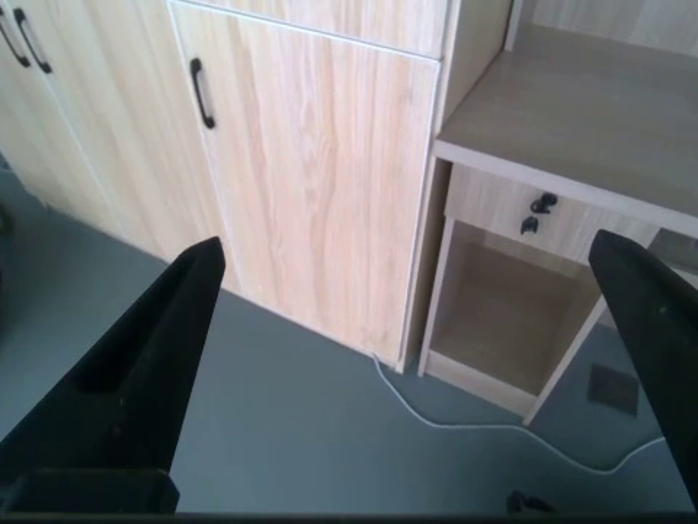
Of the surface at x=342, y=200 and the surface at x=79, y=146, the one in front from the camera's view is the surface at x=342, y=200.
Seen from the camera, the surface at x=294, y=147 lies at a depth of 750 mm.
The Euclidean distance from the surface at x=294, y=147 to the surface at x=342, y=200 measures 112 mm.
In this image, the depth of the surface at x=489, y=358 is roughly 996 mm.
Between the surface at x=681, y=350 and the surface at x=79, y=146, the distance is 1180 mm.
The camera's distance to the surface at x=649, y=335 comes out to 103 mm.
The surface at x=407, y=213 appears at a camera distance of 736 mm.
